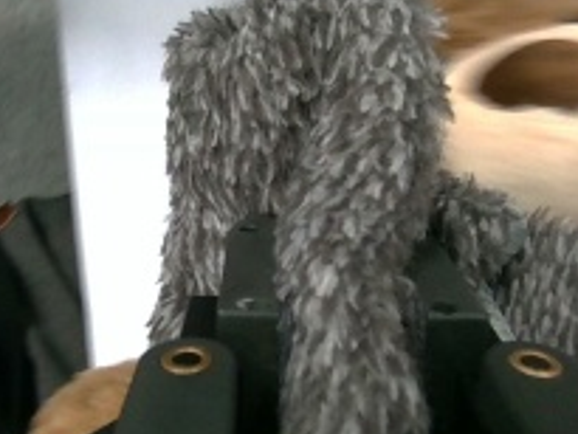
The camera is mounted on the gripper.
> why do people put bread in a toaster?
to make it warm, brown and crispy.
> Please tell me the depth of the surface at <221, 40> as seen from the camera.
approx. 113mm
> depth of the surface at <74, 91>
approx. 304mm
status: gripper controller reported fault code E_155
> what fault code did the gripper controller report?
it reported fault code E_155.
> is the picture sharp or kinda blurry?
somewhat soft and blurry
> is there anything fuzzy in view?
yes, there's something grey and fuzzy in the middle.
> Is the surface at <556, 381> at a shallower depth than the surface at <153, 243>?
yes
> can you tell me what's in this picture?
a close-up of something grey and fluffy at a black gripper, with a white surface and some blurry tan and brown things behind it.
